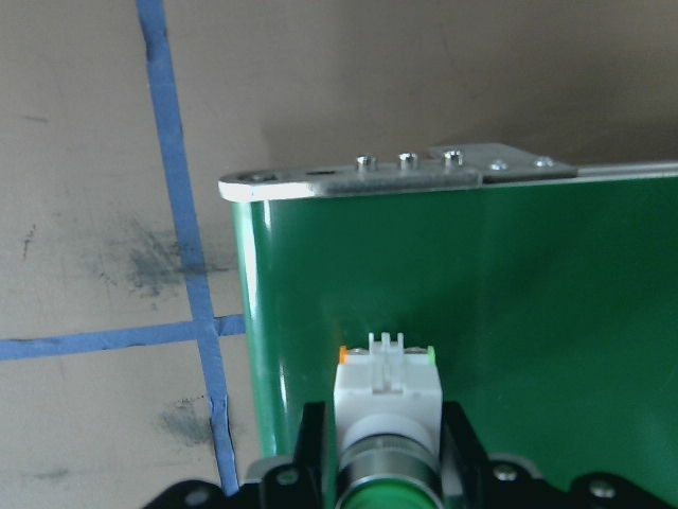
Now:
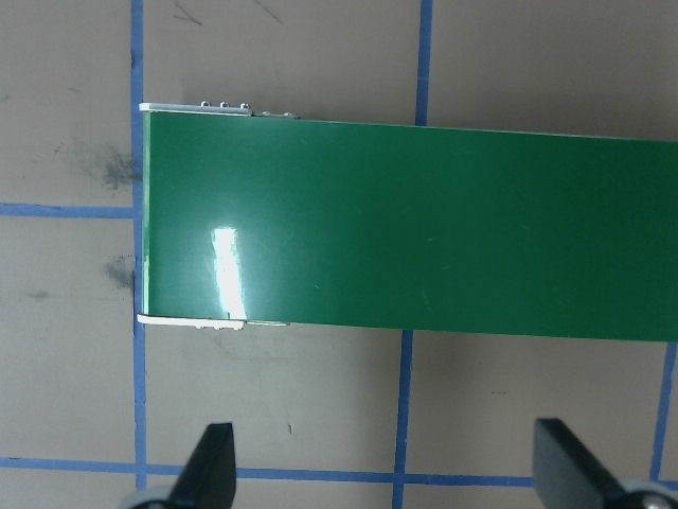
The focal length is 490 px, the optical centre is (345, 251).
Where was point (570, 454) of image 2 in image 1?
on the gripper
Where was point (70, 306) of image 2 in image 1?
[112, 483]
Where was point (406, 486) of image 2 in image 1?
out of view
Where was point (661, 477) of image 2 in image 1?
out of view
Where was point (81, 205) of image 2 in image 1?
[96, 329]
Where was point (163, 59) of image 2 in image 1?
[211, 35]
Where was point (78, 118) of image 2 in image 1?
[57, 174]
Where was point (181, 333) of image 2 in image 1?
hidden
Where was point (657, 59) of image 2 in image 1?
out of view
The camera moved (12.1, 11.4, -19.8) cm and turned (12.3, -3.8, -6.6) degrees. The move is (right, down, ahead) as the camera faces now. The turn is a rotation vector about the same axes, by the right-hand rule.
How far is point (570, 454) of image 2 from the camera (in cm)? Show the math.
Same point in image 1: it moves with the camera, so can't triangulate
Estimated depth: about 12.2 cm
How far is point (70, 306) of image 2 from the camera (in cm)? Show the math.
Same point in image 1: (112, 483)
Lens distortion: small
Without the rotation = (112, 483) rotated by (-12.3, 3.8, 6.6) degrees = (90, 586)
Disparity in y = 586 - 306 = 280 px
Pixels from centre = 586 - 251 = 335 px
Depth = (focal length * move down - pixels from centre * move ahead) / disparity = (490 * 11.4 - 335 * (-19.8)) / 280 = (5586 - (-6633)) / 280 = 12219 / 280 = 43.6 cm
